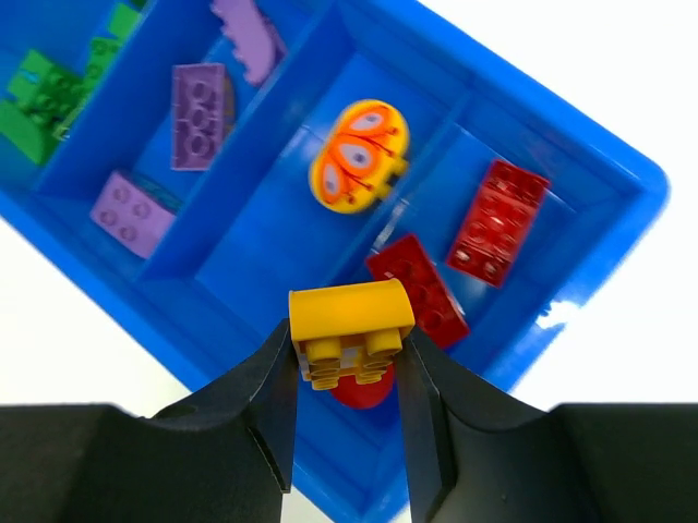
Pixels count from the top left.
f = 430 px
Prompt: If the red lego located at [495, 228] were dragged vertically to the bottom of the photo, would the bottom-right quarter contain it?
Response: Yes

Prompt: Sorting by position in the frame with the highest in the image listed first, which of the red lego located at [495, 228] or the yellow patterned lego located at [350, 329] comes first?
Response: The red lego

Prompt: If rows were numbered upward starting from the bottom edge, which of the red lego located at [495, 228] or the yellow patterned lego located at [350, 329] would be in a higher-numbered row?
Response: The red lego

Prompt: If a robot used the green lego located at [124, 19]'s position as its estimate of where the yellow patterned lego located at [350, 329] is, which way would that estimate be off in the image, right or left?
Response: Left

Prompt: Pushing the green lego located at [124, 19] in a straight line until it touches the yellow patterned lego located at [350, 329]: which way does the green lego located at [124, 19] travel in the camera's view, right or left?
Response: Right

